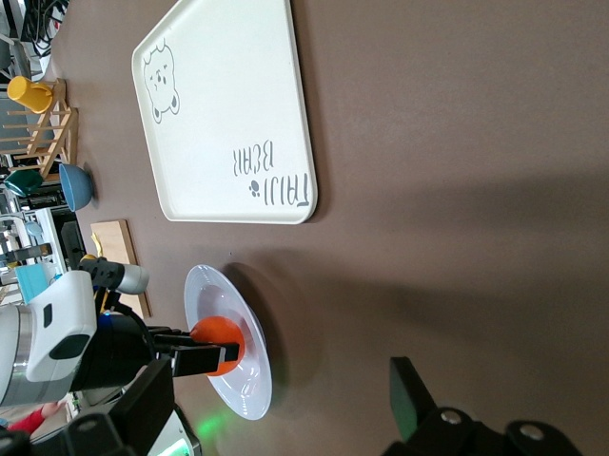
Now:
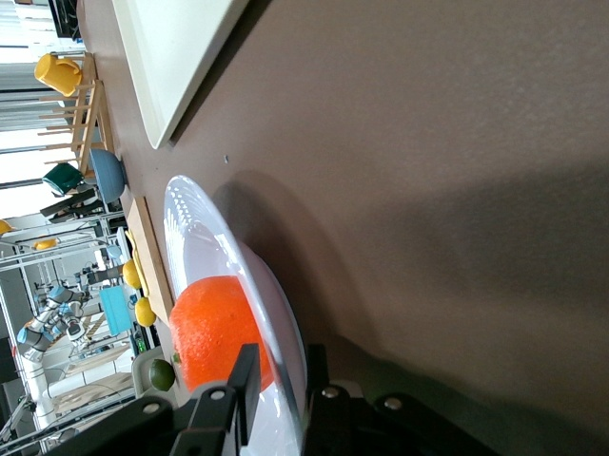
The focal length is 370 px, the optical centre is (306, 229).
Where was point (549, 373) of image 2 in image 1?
[337, 355]
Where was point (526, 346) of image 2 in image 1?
[333, 349]
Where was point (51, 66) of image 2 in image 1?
[27, 89]
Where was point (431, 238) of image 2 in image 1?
[314, 319]
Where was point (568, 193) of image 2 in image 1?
[339, 319]
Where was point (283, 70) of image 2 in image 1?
[269, 246]
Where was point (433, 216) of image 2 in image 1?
[315, 313]
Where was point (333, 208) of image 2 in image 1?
[285, 298]
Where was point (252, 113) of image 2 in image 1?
[251, 248]
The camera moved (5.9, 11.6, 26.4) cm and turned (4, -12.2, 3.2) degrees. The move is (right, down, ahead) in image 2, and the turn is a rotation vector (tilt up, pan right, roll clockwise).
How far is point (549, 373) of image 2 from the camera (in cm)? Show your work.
Same point in image 1: (337, 355)
Lens distortion: small
With the camera's turn undone = (337, 355) rotated by (-4, 12.2, -3.2) degrees = (430, 387)
Shift in x = 430 - 549 = -119 px
Pixels from centre = 430 - 306 = 124 px
Depth = (focal length · move right - pixels from centre · move ahead) / shift = (370 · 5.9 - 124 · 26.4) / (-119) = (2183 - 3273.6) / (-119) = -1090.6 / (-119) = 9.2 cm
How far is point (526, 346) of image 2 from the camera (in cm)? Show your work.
Same point in image 1: (333, 349)
Lens distortion: small
With the camera's turn undone = (333, 349) rotated by (-4, 12.2, -3.2) degrees = (425, 380)
Shift in x = 425 - 526 = -101 px
Pixels from centre = 425 - 306 = 119 px
Depth = (focal length · move right - pixels from centre · move ahead) / shift = (370 · 5.9 - 119 · 26.4) / (-101) = (2183 - 3141.6) / (-101) = -958.6 / (-101) = 9.5 cm
